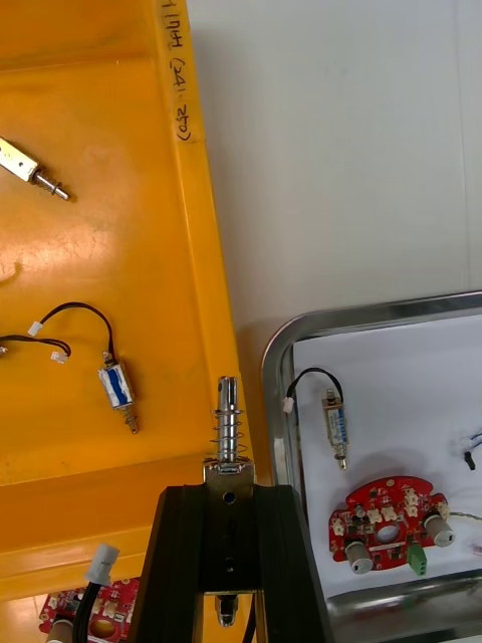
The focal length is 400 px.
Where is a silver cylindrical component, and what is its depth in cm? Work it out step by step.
Position in the image: (358, 557)
Opposite edges: (350, 561), (368, 553)
Size in pixels = √((368 − 350)² + (561 − 553)²) = 20 px
Actual size ≈ 1.5 cm
Distance from the camera = focal length × actual size / size in pixels = 400 × 1.5 / 20 = 30.0 cm
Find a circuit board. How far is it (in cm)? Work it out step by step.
Position in the image: (387, 518)
Opposite edges: (329, 545), (446, 501)
Size in pixels = √((446 − 329)² + (545 − 501)²) = 125 px
Actual size ≈ 9.3 cm
Distance from the camera = focal length × actual size / size in pixels = 400 × 9.3 / 125 = 29.8 cm
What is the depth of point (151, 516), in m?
0.23
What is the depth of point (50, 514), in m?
0.24
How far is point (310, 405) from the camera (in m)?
0.28
